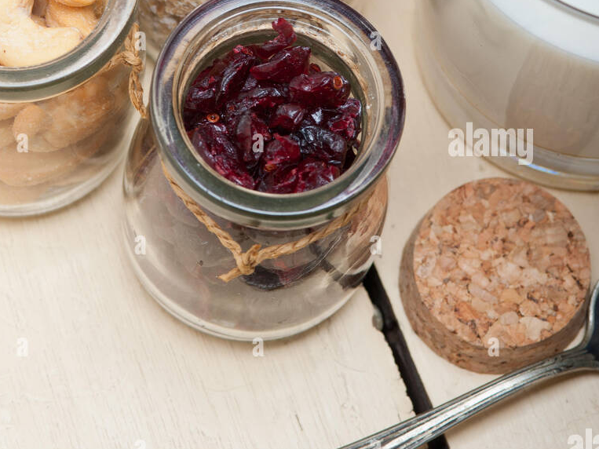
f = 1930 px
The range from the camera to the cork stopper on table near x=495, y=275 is 16 in.
